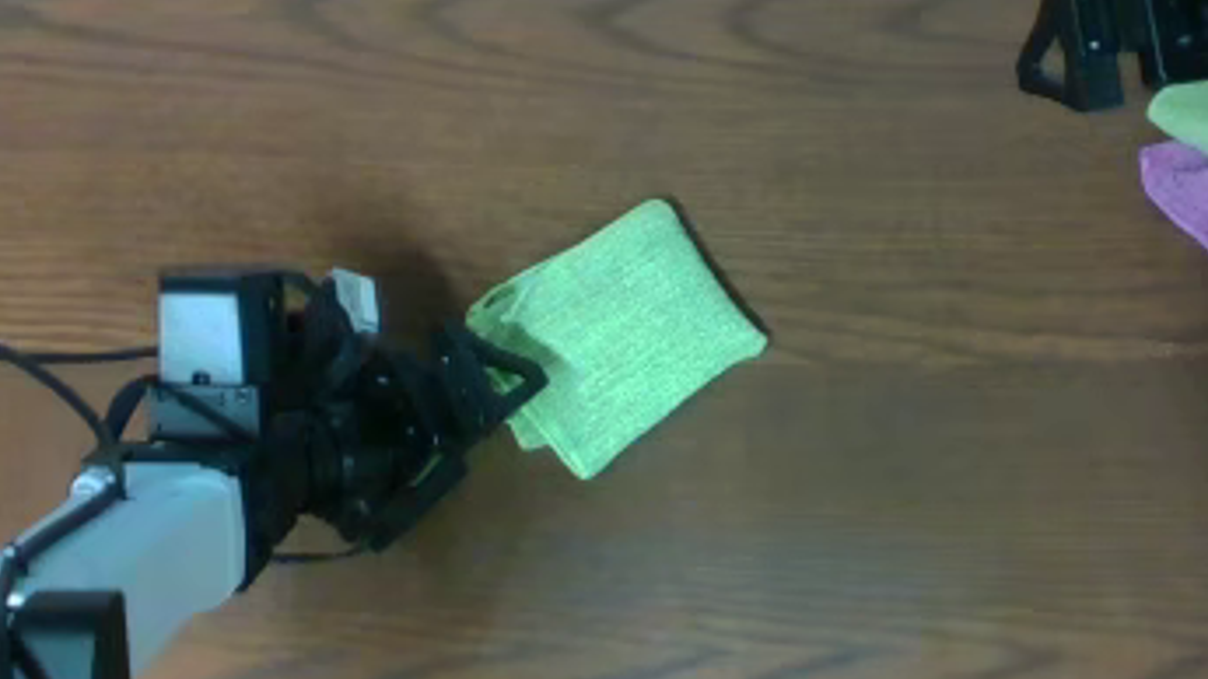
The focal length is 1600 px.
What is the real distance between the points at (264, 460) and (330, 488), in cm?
8.6
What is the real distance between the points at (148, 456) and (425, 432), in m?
0.161
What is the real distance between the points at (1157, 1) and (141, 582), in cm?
45.0
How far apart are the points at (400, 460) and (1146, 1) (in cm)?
42.2
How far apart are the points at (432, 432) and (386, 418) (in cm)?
3.3
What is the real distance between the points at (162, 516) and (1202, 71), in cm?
44.5
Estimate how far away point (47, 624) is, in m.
0.472
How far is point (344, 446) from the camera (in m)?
0.796
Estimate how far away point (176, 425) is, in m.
0.731
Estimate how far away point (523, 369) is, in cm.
87.2
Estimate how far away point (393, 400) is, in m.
0.820
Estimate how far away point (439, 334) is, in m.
0.830
